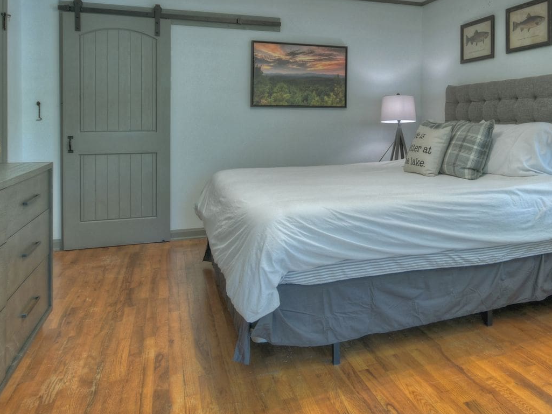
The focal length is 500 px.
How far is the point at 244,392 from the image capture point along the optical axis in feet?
7.23

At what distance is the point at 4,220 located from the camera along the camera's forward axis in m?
2.24

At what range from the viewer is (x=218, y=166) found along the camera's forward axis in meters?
5.07

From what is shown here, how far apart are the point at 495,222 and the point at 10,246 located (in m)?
2.18

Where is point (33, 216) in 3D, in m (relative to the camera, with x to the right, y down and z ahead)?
(-1.12, 0.03, 2.69)

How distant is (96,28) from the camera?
4687 mm

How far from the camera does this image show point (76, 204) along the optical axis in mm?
4841

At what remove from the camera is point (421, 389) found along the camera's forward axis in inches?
81.9

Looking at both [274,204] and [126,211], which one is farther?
[126,211]

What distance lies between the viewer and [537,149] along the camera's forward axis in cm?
292

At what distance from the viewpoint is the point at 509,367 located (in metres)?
2.18

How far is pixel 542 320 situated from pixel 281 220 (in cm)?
164

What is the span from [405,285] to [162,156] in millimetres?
3118

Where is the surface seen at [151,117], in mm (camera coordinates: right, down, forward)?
(-1090, -839, 4875)

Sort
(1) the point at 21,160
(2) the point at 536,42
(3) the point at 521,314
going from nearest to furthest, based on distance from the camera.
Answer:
1. (3) the point at 521,314
2. (2) the point at 536,42
3. (1) the point at 21,160

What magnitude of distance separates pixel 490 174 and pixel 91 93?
137 inches

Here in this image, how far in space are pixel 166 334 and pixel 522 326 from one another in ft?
6.20

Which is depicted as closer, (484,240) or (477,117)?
(484,240)

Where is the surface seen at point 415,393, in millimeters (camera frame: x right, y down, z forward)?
(577, 758, 2051)

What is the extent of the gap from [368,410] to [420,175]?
173 cm

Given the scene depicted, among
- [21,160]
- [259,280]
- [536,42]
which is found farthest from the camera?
[21,160]

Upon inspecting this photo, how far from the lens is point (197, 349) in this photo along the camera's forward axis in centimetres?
264

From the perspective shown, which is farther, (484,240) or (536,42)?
(536,42)
